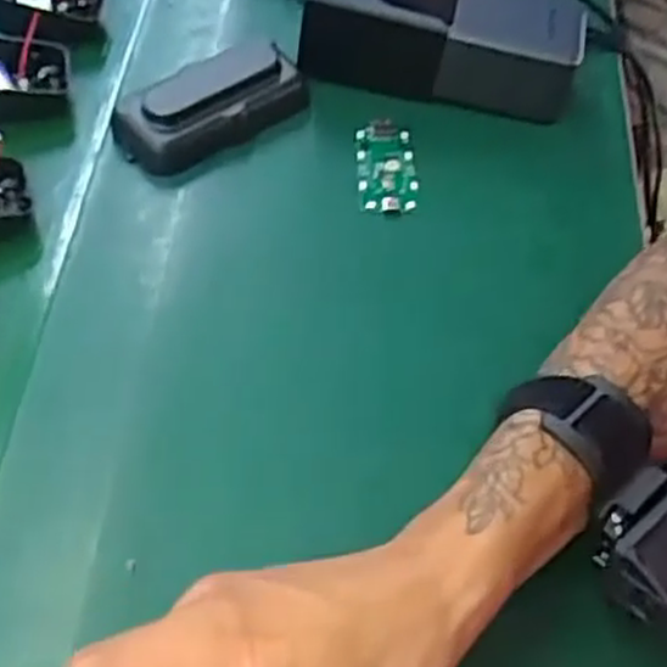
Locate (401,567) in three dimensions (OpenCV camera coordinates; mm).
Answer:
(23, 78, 316)

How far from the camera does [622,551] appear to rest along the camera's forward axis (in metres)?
0.344

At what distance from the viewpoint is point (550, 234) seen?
1.660 feet

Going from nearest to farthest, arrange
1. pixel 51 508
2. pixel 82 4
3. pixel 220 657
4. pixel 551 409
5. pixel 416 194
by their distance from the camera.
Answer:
pixel 220 657
pixel 551 409
pixel 51 508
pixel 416 194
pixel 82 4

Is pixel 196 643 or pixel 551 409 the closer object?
pixel 196 643

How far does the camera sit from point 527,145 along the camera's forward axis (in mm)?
531

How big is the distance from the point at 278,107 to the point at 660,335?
24.8 cm

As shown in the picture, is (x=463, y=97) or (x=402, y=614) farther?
(x=463, y=97)

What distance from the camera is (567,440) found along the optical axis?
1.151ft

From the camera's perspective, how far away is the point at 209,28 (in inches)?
22.38

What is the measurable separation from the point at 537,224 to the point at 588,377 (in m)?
0.160

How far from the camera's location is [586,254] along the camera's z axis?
507 mm

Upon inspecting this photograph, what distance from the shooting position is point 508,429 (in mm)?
360

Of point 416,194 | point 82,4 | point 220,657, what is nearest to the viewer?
point 220,657

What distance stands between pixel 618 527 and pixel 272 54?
324mm

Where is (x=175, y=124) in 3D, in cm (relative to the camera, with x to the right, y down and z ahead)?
(-8.3, -11.0, 48.8)

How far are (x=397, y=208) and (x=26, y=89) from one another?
8.77 inches

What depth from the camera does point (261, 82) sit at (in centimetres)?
50.7

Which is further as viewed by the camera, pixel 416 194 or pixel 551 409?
pixel 416 194

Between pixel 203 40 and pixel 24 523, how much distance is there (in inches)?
12.25

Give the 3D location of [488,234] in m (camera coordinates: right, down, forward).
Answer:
(0.084, -0.054, 0.503)

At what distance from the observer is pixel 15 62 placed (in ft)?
1.709

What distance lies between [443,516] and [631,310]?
0.125 m
